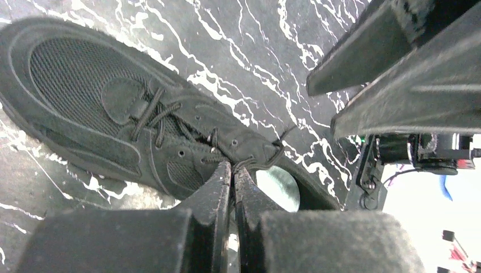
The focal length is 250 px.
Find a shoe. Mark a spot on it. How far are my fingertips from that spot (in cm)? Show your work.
Where the fingertips would meet: at (232, 168), depth ≈ 14.9 cm
Shoe: at (92, 98), depth ≈ 14.3 cm
Ahead = object depth − fingertip depth = 14.3 − 14.9 = -0.6 cm
Right of the fingertips ≈ -8.2 cm
Down from the fingertips ≈ -4.2 cm
Distance = √(ahead² + right² + down²) = √((-0.6)² + (-8.2)² + (-4.2)²) = 9.2 cm
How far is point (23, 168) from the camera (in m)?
0.176
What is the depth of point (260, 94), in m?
0.312
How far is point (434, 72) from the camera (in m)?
0.092
